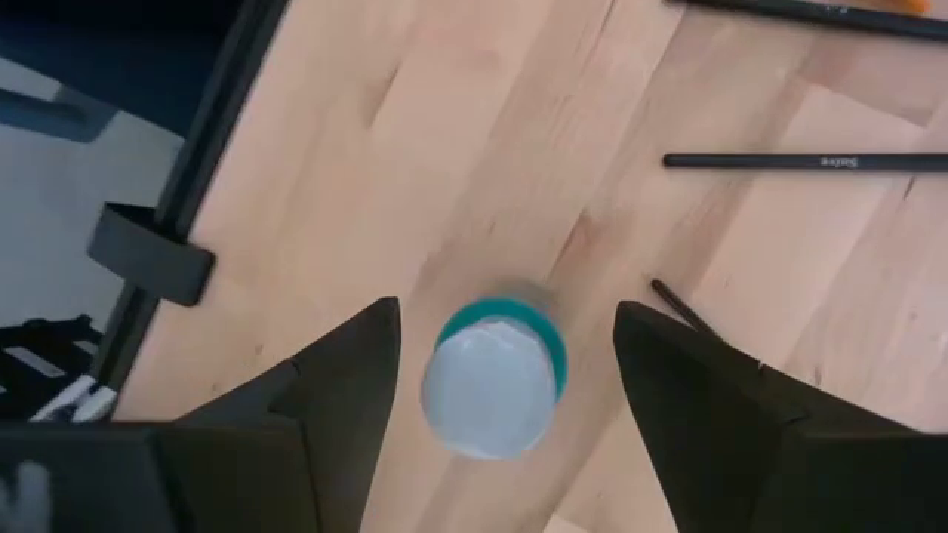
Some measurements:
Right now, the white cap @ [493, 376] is 1.6 centimetres from the gripper tips.
